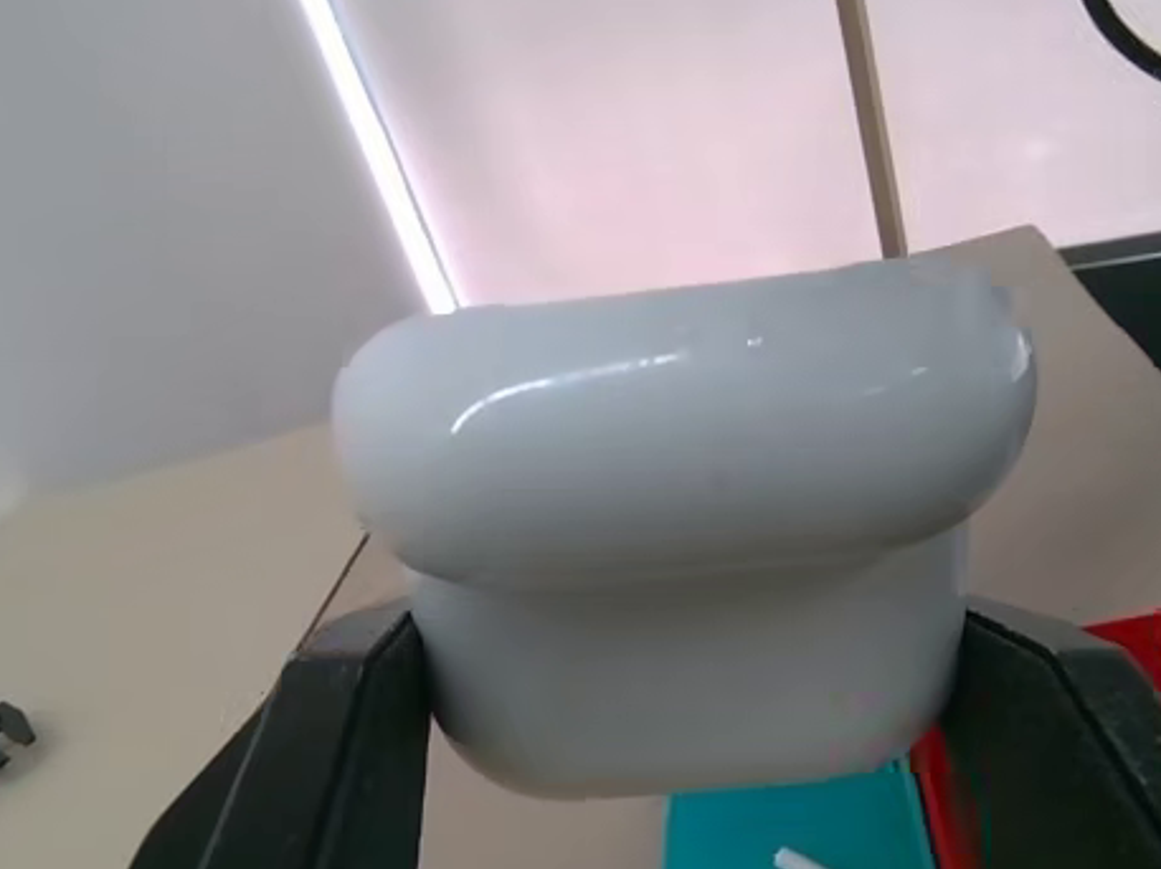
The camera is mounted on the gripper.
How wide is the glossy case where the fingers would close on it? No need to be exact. About 43 millimetres, judging by the image.
